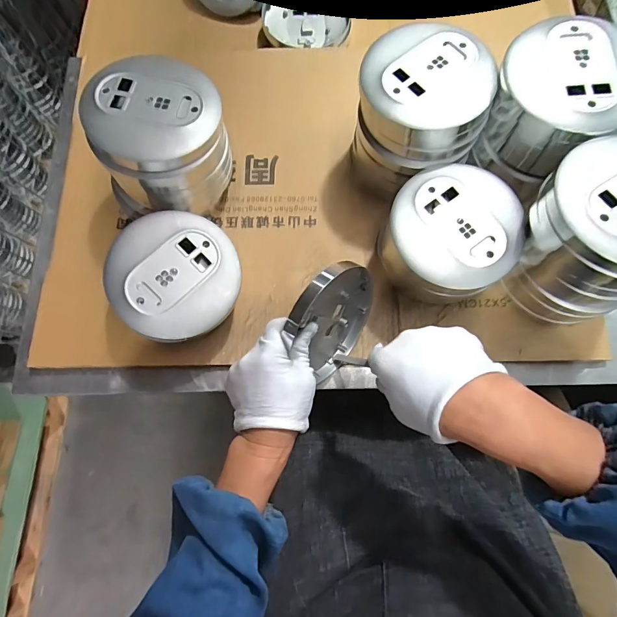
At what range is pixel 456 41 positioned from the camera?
384 mm

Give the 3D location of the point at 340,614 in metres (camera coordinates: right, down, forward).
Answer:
(0.030, 0.284, 0.358)

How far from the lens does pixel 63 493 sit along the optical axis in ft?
3.38

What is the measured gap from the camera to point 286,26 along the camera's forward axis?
58.8 centimetres

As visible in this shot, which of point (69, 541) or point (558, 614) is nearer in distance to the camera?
point (558, 614)

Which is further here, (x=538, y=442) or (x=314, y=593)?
(x=314, y=593)

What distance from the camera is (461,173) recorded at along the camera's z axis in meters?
0.39

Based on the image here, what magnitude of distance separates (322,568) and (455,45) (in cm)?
53.3

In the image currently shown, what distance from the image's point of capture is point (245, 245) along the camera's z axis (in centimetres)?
47.5

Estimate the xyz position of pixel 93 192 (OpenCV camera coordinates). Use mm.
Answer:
(-279, -150, 501)

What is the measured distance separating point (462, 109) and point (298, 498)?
44.4cm

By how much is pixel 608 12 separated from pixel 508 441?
0.64 meters

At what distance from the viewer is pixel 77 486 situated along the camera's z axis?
40.36 inches

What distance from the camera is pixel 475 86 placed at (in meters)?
0.37

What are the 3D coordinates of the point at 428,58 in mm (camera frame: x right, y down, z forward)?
(118, -245, 378)

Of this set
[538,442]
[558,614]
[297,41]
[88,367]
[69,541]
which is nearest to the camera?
[538,442]

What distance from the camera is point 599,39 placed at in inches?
13.93

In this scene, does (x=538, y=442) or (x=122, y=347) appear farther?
(x=122, y=347)

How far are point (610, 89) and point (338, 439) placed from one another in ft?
1.51

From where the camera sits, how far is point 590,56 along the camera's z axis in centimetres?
35.2

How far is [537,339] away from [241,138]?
1.449 ft

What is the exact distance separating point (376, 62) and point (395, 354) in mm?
293

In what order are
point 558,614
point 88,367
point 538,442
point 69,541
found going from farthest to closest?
point 69,541
point 88,367
point 558,614
point 538,442
